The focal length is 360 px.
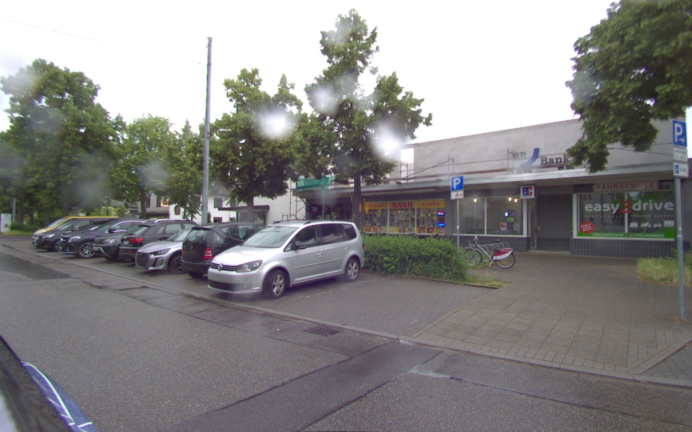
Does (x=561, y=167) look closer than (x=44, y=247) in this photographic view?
Yes

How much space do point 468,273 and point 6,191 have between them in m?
50.1

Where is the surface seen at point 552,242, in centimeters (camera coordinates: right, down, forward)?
(1116, 140, 1896)

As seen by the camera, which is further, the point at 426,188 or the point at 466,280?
the point at 426,188

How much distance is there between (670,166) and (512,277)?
30.5 feet

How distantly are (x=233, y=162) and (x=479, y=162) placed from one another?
13.8 metres

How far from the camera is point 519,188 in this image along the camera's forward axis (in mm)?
18636

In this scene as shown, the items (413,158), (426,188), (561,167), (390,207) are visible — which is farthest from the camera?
(390,207)

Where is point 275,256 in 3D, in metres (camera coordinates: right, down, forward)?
(-1.37, 0.86, 7.56)

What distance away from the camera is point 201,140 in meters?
22.8

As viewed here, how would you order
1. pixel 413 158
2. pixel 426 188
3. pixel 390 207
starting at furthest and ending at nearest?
pixel 390 207 → pixel 413 158 → pixel 426 188

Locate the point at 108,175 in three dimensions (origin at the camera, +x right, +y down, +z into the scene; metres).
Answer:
(-20.07, -3.27, 31.09)

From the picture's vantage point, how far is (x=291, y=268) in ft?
25.8

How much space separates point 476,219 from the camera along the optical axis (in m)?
20.3

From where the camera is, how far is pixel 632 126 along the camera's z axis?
1012 cm

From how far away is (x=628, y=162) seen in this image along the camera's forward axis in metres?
15.5

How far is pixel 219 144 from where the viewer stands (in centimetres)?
2047

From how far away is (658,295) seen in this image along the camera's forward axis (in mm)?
7558

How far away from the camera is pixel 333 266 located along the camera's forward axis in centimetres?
895

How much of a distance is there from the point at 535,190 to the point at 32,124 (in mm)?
33142

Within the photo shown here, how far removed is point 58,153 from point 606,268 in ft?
110

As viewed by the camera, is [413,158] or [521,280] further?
[413,158]

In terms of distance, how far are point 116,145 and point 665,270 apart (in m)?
38.5
